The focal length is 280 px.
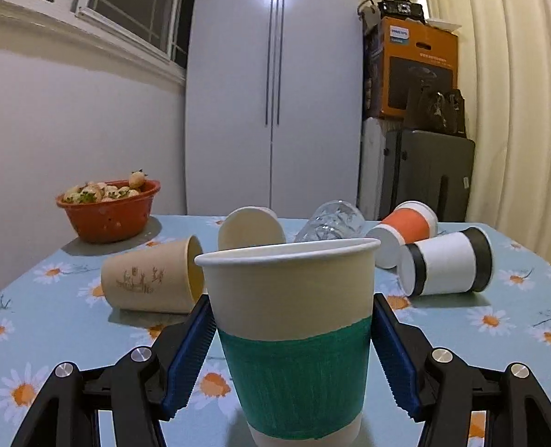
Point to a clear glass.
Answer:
(329, 219)

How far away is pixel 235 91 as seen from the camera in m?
1.464

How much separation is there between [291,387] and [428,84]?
1492 millimetres

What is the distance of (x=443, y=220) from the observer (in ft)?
3.639

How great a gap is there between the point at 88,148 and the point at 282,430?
3.082 feet

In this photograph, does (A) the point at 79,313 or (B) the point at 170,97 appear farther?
(B) the point at 170,97

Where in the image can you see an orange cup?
[403, 231]

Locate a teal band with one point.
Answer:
(292, 344)

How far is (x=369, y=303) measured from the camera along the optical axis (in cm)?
9.7

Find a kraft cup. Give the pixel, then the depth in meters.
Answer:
(154, 277), 0.207 meters

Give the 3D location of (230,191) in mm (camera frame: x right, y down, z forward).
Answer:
(-262, -188, 1638)

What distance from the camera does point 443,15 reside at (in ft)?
3.644

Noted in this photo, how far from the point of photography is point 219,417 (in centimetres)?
13.8

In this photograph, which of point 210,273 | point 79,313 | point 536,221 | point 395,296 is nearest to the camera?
point 210,273

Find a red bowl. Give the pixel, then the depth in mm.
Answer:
(110, 210), 352 mm

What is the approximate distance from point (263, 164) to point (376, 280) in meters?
1.357

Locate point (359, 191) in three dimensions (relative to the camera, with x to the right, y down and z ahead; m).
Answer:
(0.495, -0.193, 1.627)

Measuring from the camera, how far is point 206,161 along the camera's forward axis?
1.586 m

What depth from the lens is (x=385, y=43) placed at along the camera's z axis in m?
1.103

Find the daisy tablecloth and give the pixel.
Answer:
(548,365)

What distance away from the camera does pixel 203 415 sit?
137mm

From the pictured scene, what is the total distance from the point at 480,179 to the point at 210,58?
5.004 feet

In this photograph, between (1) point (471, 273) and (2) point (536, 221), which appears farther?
(2) point (536, 221)
